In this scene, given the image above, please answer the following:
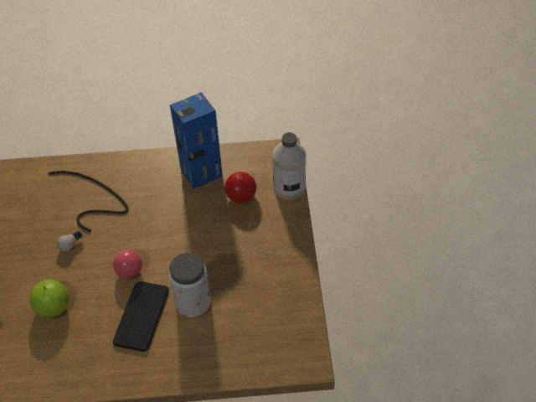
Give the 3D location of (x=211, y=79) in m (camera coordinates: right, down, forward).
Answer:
(-0.216, -0.465, 2.848)

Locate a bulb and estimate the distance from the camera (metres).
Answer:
(68, 241), 1.503 metres

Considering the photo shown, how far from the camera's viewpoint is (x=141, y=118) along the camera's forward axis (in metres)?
2.723

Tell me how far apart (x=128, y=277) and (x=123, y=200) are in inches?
8.33

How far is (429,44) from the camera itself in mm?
2947

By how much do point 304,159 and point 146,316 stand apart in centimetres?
44.2

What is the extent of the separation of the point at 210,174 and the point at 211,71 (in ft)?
4.393

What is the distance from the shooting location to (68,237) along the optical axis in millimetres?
1509

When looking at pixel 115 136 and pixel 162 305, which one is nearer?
pixel 162 305

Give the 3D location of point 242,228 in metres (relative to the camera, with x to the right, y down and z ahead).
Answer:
(-0.053, 0.057, 1.552)

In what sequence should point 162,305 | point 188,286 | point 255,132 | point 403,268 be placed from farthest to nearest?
point 255,132 → point 403,268 → point 162,305 → point 188,286

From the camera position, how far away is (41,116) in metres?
2.740

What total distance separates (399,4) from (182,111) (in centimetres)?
189.3

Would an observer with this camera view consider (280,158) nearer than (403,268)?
Yes

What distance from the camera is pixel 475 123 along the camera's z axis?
2.669 metres

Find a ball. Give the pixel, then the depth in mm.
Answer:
[127, 264], 1439 mm

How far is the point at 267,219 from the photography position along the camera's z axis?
1.565 meters

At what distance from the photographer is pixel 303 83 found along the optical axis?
2.822 m

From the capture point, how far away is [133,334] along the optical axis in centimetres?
139.1
